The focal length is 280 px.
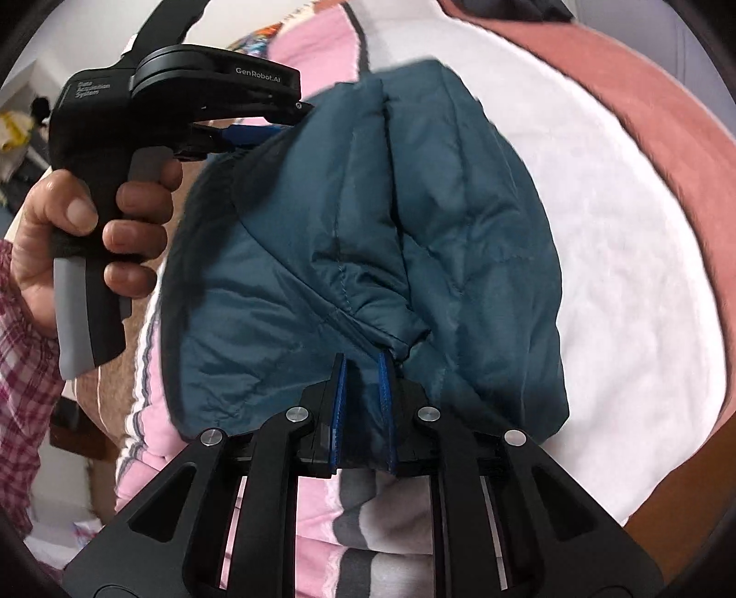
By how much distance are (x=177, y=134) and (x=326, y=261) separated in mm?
109

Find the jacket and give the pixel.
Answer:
(368, 221)

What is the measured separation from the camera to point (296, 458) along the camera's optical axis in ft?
0.217

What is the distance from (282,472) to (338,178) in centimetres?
12.8

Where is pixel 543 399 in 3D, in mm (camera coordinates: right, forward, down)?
(79, 104, 43)

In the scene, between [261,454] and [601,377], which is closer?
[261,454]

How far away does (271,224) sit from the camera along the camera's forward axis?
0.489ft

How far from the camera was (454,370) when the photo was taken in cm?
11.6

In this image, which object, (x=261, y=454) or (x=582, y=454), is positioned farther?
(x=582, y=454)

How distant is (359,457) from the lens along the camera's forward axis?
109 millimetres

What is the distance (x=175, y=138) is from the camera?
0.105m

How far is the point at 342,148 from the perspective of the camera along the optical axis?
5.36 inches

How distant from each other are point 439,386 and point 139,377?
1.419ft

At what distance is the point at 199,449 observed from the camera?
6.0 centimetres

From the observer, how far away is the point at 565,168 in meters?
0.180

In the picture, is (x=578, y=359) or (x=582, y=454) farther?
(x=578, y=359)

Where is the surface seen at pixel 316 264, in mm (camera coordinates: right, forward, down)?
(-23, 130, -18)

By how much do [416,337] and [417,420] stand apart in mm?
51
